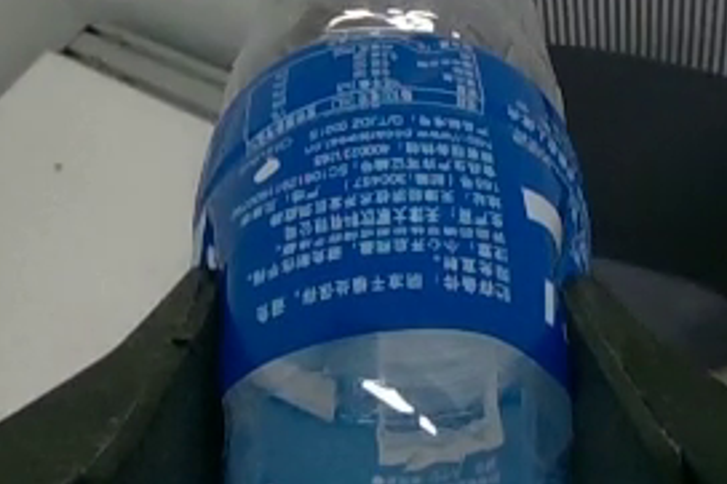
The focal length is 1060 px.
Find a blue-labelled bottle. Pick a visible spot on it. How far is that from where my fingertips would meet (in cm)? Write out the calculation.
Where the fingertips would meet: at (395, 297), depth ~ 14.9 cm
Blue-labelled bottle: at (391, 204), depth ~ 13.4 cm
Forward = object depth - fingertip depth = 13.4 - 14.9 = -1.5 cm
Right of the fingertips ~ 0.0 cm
Down from the fingertips ~ -1.4 cm
Straight-line distance = sqrt(forward**2 + right**2 + down**2) = sqrt((-1.5)**2 + 0.0**2 + (-1.4)**2) = 2.1 cm
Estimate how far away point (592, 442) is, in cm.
11.4
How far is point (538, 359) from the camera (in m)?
0.13
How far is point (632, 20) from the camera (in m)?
0.53
